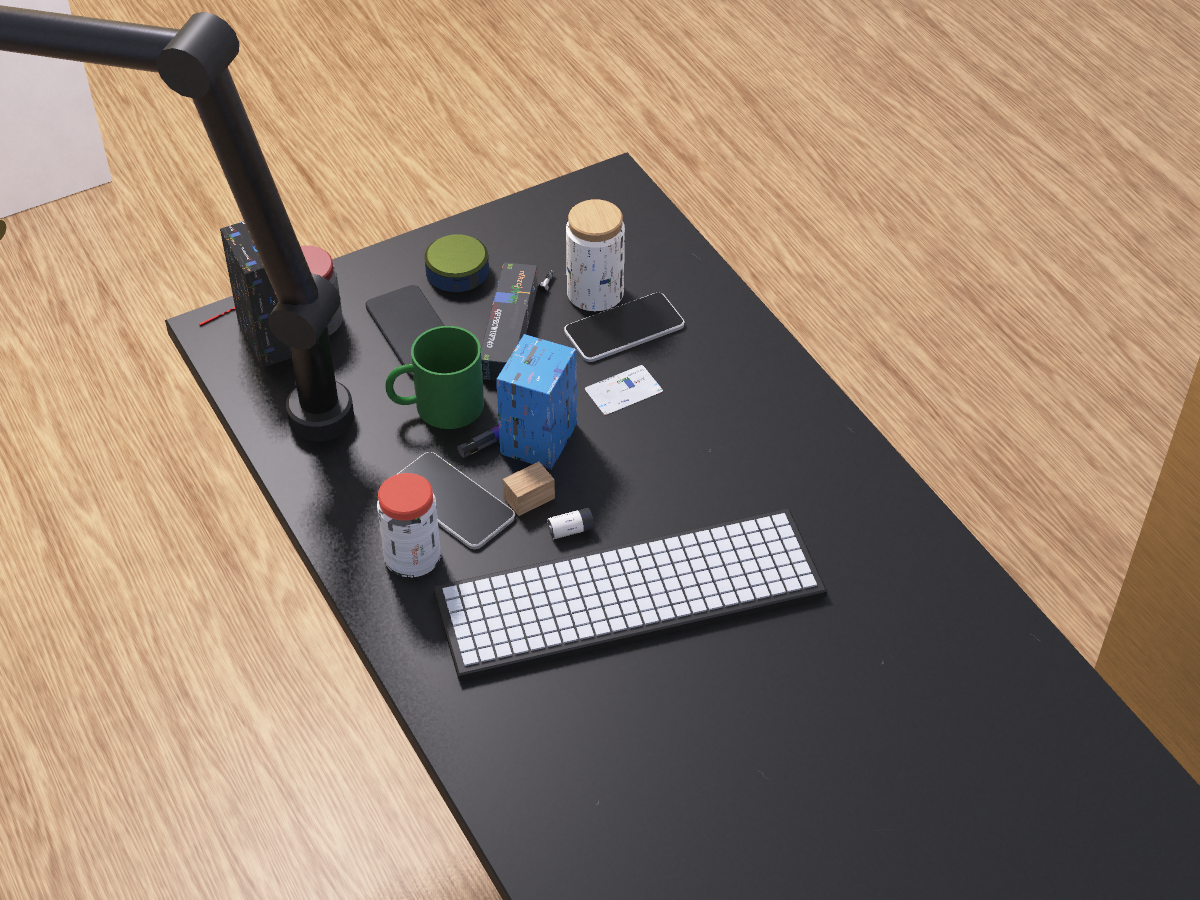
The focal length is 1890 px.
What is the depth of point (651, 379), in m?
2.415
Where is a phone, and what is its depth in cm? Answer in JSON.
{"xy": [623, 327], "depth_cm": 246.8}
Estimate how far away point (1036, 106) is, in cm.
425.5
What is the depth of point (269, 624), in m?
3.286
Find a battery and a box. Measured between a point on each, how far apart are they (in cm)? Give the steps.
Battery: at (479, 442), depth: about 232.1 cm
Box: at (537, 401), depth: about 223.0 cm
Difference across the image: about 8.8 cm
Depth difference = 232.1 - 223.0 = 9.1 cm
Distance = sqrt(difference across the image^2 + depth difference^2) = sqrt(8.8^2 + 9.1^2) = 12.7 cm
